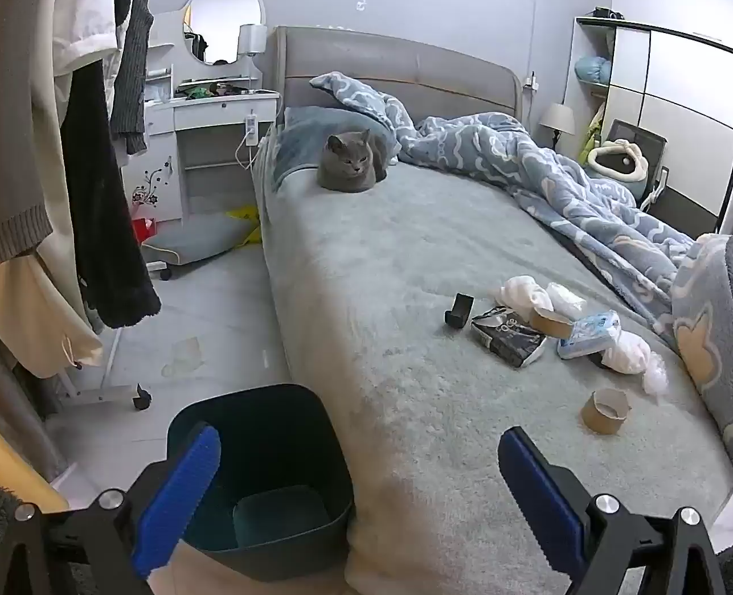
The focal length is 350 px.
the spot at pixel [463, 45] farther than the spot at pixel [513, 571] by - 159.4 centimetres
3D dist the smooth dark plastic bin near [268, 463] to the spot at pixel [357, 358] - 33.7 centimetres
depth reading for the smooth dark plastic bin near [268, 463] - 55.0 centimetres
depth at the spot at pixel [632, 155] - 150.2 centimetres
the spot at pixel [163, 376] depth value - 80.9 centimetres
